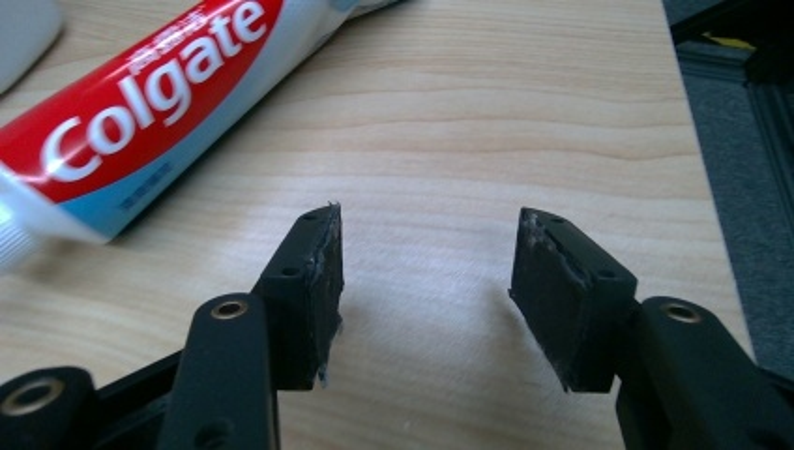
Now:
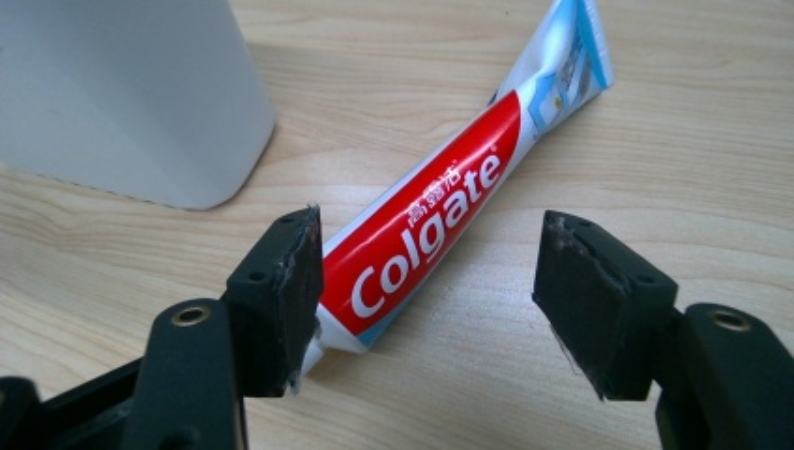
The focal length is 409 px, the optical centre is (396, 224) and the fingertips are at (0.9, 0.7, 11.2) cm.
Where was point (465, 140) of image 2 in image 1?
out of view
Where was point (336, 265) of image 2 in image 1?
[25, 117]
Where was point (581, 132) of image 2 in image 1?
[408, 22]
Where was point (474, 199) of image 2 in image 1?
[231, 53]
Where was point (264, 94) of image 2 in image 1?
out of view
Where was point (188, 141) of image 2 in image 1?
out of view
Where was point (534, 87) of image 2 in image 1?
out of view
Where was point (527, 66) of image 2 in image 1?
out of view
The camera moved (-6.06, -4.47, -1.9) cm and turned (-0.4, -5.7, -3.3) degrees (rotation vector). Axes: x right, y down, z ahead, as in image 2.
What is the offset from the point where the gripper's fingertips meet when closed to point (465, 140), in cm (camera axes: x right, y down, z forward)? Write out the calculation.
In image 1: out of view, so can't triangulate
Depth ≈ 14.5 cm
Right of the camera = (x - centre x) × depth / focal length = (465 - 396) × 14.5 / 409 = 2.4 cm
Down from the camera = (y - centre y) × depth / focal length = (140 - 224) × 14.5 / 409 = -3.0 cm
Offset = (right, down, depth) - fingertips = (2.4, -3.0, 14.5) - (0.9, 0.7, 11.2) = (1.5, -3.7, 3.3) cm
Between the fingers? no
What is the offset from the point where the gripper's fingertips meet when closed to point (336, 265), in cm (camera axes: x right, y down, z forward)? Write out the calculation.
In image 1: (25, 117)
Lens distortion: small
Without the rotation = (25, 117) rotated by (0.4, 5.7, 3.3) degrees = (99, 104)
Shift in x = 99 - 336 = -237 px
Pixels from centre = 99 - 396 = -297 px
Depth = (focal length × move right - pixels from centre × move ahead) / shift = (409 × (-6.06) - (-297) × (-1.9)) / (-237) = (-2478.54 - 564.3) / (-237) = -3042.84 / (-237) = 12.8 cm
Right of the camera = (x - centre x) × depth / focal length = (336 - 396) × 12.8 / 409 = -1.9 cm
Down from the camera = (y - centre y) × depth / focal length = (265 - 224) × 12.8 / 409 = 1.3 cm
Offset = (right, down, depth) - fingertips = (-1.9, 1.3, 12.8) - (0.9, 0.7, 11.2) = (-2.8, 0.6, 1.6) cm
Between the fingers? maybe
